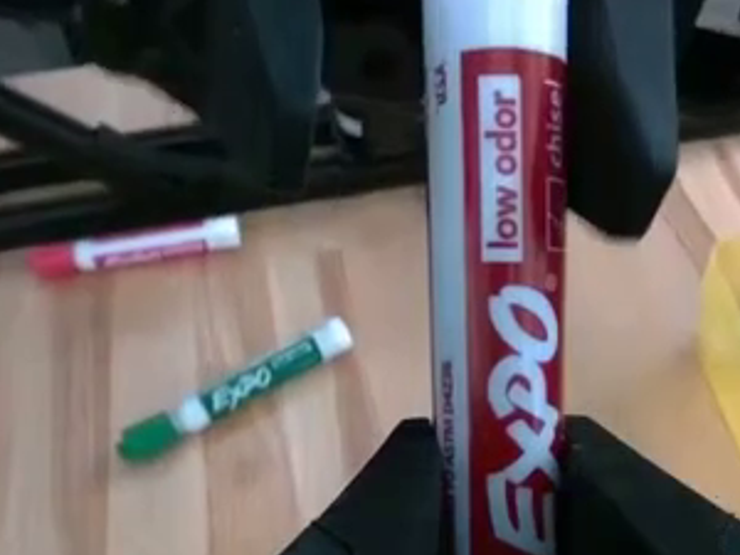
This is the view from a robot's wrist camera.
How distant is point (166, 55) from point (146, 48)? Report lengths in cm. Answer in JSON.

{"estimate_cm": 0.7}

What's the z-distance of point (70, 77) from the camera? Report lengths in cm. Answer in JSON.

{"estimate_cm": 63.4}

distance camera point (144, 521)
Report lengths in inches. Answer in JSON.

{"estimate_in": 14.6}

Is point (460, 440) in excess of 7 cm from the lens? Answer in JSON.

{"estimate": true}

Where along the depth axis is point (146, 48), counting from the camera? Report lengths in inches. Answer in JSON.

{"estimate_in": 5.4}

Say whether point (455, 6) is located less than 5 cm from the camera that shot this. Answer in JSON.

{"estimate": false}

